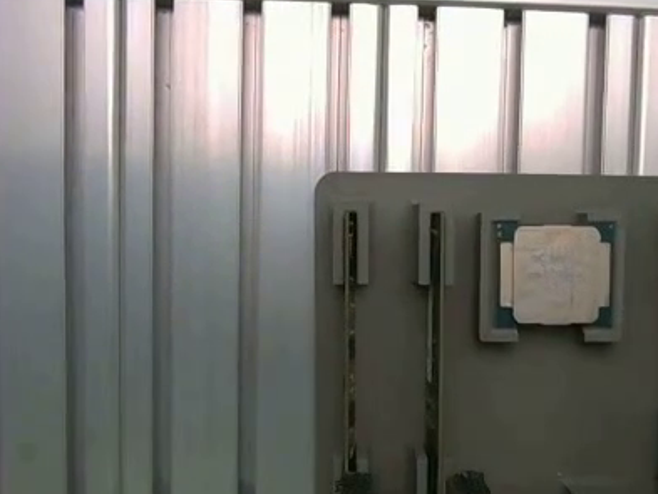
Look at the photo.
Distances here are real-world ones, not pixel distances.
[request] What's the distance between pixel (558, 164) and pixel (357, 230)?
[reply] around 4.0 in
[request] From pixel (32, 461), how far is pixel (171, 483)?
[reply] around 2.6 in
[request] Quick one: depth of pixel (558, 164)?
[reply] around 11.9 in
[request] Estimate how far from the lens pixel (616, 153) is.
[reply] around 11.8 in
